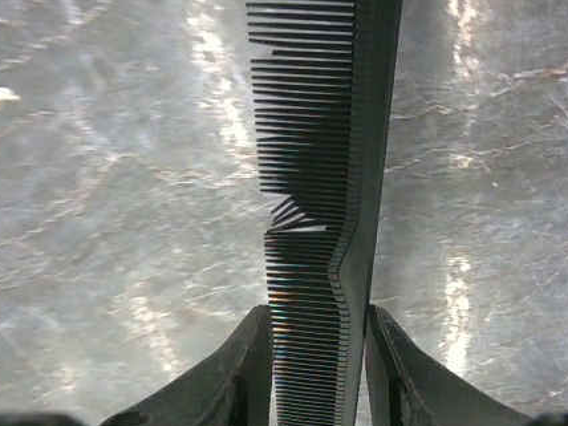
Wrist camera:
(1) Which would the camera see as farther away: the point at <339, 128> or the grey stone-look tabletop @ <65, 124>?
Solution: That would be the grey stone-look tabletop @ <65, 124>.
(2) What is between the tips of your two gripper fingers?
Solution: The lower part of a dark comb is between your fingertips.
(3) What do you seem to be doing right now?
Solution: You seem to be gripping a comb, or about to, perhaps to pick it up or put it down.
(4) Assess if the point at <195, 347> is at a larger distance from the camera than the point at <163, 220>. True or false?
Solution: True
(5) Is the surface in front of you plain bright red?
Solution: No, it's grey with a marbled, stone-like pattern.
